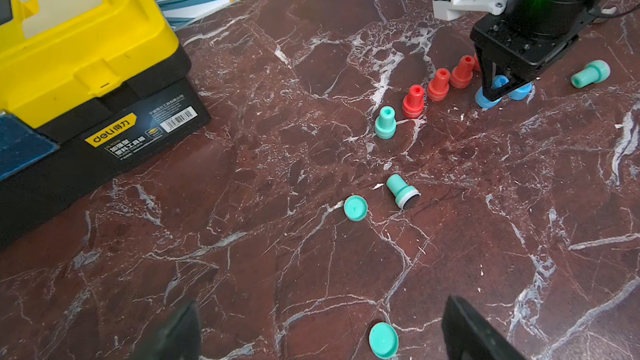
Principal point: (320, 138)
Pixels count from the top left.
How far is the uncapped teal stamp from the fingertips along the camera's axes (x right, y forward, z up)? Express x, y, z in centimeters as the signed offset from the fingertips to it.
(8.8, 23.4, -0.1)
